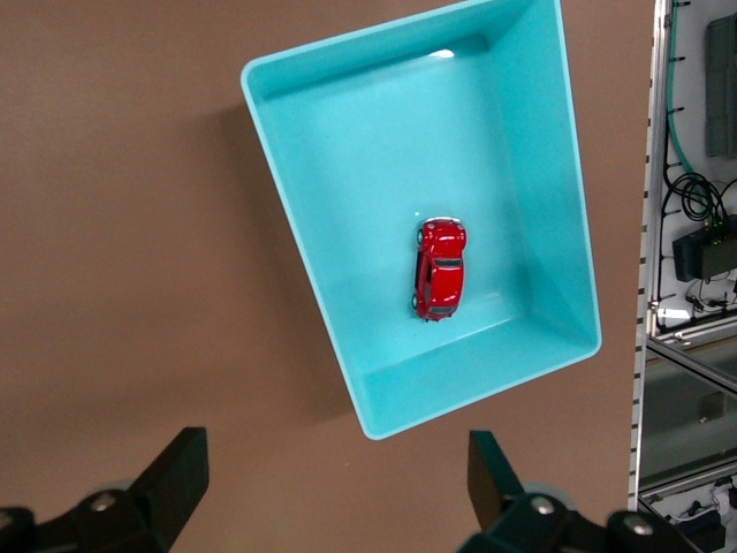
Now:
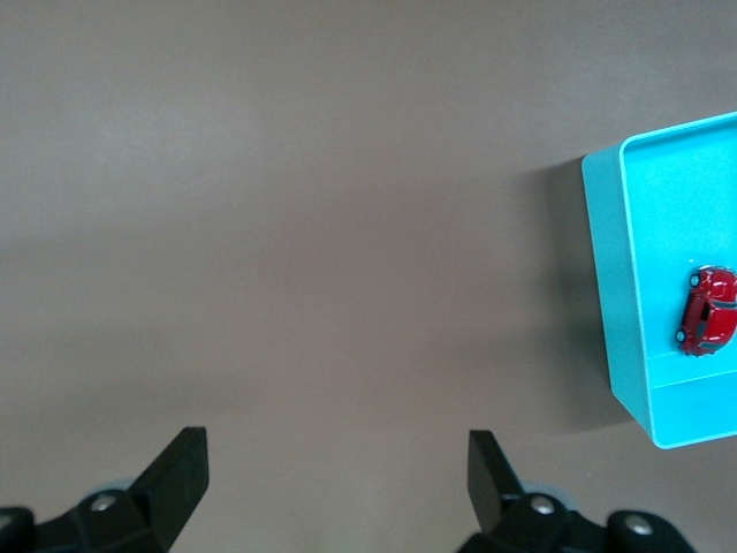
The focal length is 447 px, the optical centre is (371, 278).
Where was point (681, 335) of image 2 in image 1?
[415, 300]
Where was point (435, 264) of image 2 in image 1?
[92, 250]
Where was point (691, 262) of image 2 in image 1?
[417, 215]
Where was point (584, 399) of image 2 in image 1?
[322, 384]
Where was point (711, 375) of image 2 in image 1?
[456, 337]
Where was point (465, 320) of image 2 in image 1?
[152, 316]
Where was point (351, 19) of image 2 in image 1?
out of view
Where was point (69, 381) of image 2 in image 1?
out of view
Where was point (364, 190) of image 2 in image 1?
out of view
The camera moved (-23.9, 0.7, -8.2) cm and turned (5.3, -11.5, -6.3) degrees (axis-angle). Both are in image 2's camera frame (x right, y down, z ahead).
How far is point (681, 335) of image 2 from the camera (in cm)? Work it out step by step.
In image 1: (415, 300)
Lens distortion: small
Without the rotation = (415, 300) rotated by (-5.3, 11.5, 6.3) degrees = (504, 354)
Parallax in x = 504 - 681 = -177 px
Pixels from centre = 504 - 371 = 133 px
Depth = (focal length * move right - pixels from centre * move ahead) / parallax = (447 * (-23.9) - 133 * (-8.2)) / (-177) = (-10683.3 - (-1090.6)) / (-177) = -9592.7 / (-177) = 54.2 cm
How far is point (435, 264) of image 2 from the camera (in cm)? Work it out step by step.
In image 1: (92, 250)
Lens distortion: small
Without the rotation = (92, 250) rotated by (-5.3, 11.5, 6.3) degrees = (207, 269)
Parallax in x = 207 - 435 = -228 px
Pixels from centre = 207 - 371 = -164 px
Depth = (focal length * move right - pixels from centre * move ahead) / parallax = (447 * (-23.9) - (-164) * (-8.2)) / (-228) = (-10683.3 - 1344.8) / (-228) = -12028.1 / (-228) = 52.8 cm
